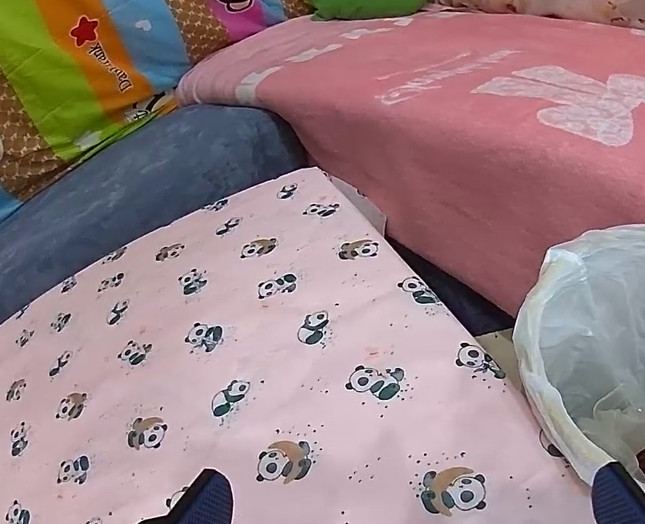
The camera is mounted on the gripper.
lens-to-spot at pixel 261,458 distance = 26 cm
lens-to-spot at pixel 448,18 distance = 97 cm
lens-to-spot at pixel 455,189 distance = 52 cm
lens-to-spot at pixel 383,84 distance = 61 cm
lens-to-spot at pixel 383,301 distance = 34 cm
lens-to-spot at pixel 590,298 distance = 32 cm
